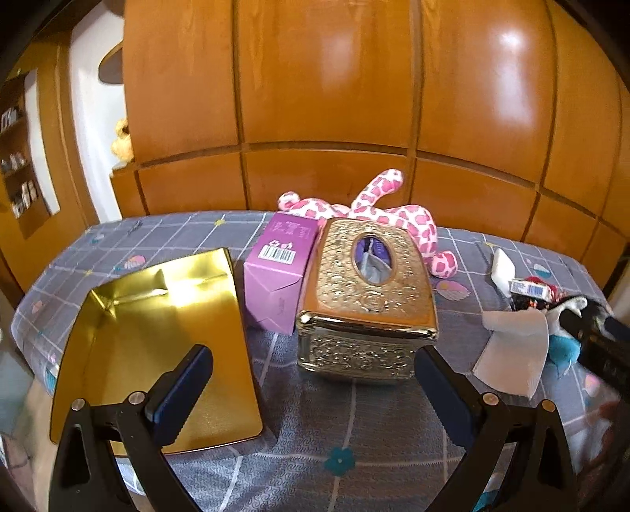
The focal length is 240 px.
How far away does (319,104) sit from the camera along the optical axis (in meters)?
0.41

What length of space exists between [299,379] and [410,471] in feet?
0.51

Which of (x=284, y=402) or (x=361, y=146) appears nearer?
(x=284, y=402)

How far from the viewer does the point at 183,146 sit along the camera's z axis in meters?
0.50

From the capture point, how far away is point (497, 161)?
399 millimetres

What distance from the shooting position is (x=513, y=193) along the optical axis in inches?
17.05

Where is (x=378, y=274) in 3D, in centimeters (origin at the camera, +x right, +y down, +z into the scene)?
(6.0, 0.0, 21.6)

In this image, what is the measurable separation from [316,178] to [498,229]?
504mm

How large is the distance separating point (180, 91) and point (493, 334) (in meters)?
0.82

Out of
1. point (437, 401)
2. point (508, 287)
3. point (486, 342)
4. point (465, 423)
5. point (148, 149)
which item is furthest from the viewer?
point (148, 149)

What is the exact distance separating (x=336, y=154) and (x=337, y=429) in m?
0.50

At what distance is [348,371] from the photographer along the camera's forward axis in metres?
0.21

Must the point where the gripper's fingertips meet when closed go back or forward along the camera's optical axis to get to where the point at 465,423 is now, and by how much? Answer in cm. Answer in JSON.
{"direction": "back", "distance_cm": 7.5}

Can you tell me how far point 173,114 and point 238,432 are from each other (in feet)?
2.25

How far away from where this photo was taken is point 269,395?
228 mm

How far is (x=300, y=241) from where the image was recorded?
0.27 m

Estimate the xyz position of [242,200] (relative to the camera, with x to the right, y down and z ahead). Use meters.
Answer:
(-0.182, -0.192, 0.587)

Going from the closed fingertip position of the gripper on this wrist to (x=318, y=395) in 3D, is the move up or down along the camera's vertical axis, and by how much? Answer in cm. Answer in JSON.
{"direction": "down", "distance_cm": 8.9}

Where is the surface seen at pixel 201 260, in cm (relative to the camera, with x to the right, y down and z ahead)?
(-17.3, -2.2, 34.5)

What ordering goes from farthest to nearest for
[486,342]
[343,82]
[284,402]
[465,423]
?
[343,82] > [486,342] > [284,402] > [465,423]

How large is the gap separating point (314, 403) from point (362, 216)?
0.769 feet

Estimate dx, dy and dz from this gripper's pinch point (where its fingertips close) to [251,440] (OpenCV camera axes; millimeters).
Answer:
(-46, 90, 17)

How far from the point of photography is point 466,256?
42.2 cm

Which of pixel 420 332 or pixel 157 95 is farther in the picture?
pixel 157 95

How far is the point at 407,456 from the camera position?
16.8cm

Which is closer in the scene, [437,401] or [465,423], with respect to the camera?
[465,423]

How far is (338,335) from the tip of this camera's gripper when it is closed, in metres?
0.06
